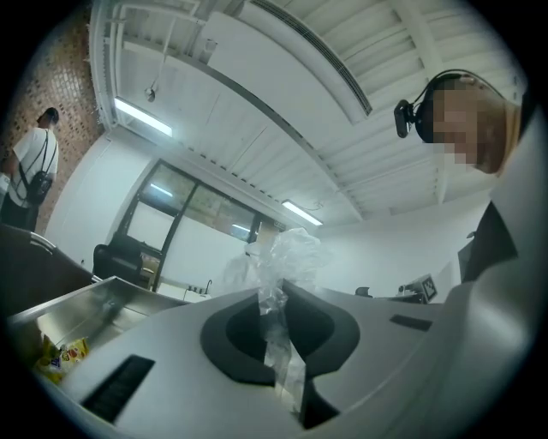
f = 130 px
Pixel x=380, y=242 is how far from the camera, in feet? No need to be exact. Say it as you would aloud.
Eight feet
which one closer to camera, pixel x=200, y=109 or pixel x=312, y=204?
Pixel x=200, y=109
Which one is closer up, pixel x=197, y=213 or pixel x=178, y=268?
Pixel x=178, y=268
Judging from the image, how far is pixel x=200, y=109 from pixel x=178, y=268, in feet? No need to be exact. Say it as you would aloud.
Nine feet
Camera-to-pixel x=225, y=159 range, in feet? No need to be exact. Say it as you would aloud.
Seven feet
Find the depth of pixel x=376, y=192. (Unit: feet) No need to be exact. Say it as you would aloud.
Seven feet
